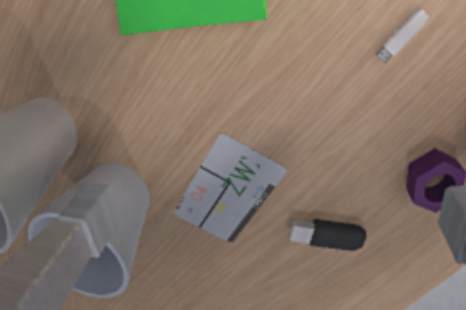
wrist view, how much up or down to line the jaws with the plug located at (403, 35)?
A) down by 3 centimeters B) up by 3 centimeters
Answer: B
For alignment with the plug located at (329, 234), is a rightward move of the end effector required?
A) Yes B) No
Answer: A
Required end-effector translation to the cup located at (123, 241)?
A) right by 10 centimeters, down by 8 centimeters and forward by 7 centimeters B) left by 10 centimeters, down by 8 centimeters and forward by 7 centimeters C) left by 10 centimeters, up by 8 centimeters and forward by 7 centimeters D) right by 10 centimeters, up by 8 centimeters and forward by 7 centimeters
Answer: B
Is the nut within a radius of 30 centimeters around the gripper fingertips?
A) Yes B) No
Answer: A
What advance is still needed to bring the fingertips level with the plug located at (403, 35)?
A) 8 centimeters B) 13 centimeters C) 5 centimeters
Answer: B
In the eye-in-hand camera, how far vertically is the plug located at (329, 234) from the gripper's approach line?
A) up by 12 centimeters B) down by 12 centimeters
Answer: B
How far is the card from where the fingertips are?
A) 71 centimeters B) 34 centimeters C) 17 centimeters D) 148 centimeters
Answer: C
